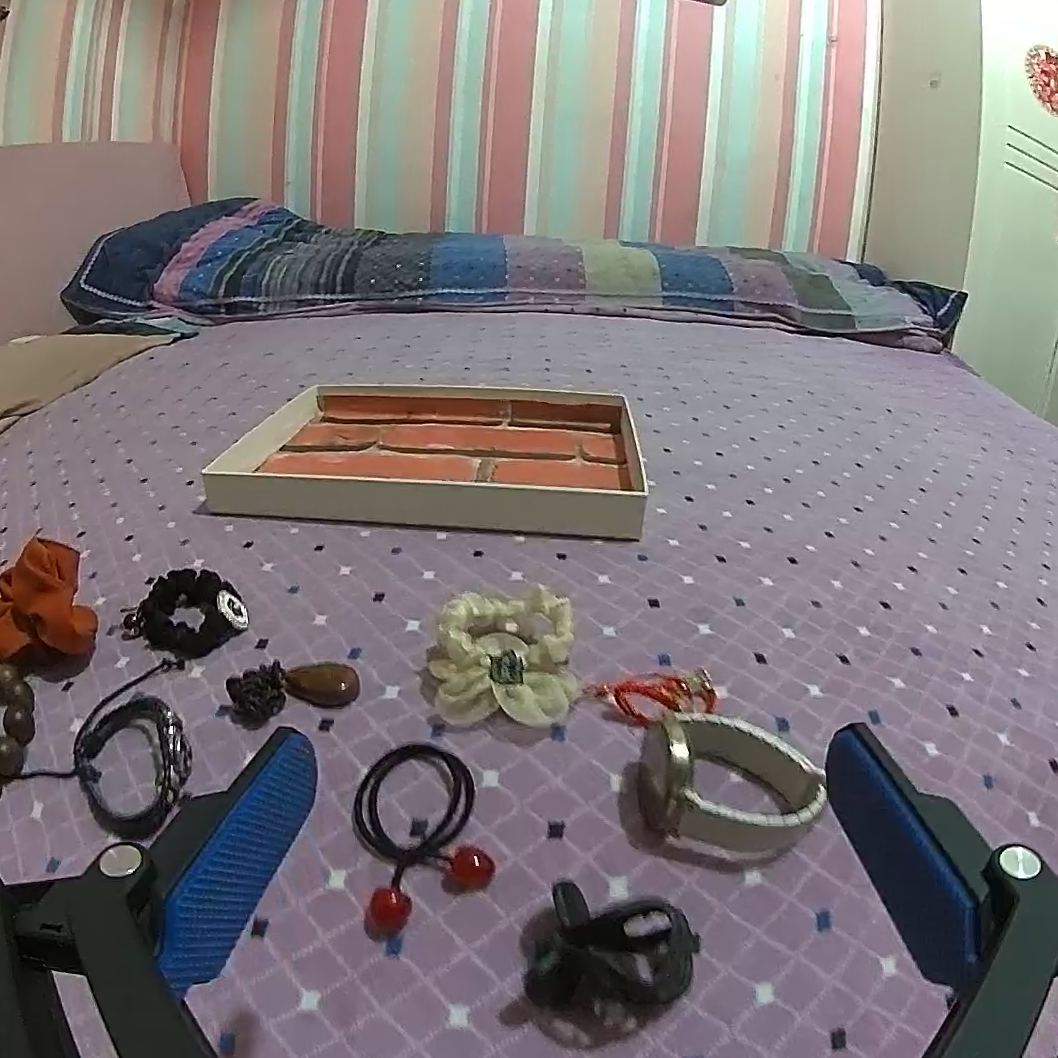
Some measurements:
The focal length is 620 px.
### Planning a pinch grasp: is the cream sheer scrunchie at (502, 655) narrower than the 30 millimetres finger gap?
No

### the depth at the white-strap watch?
224 millimetres

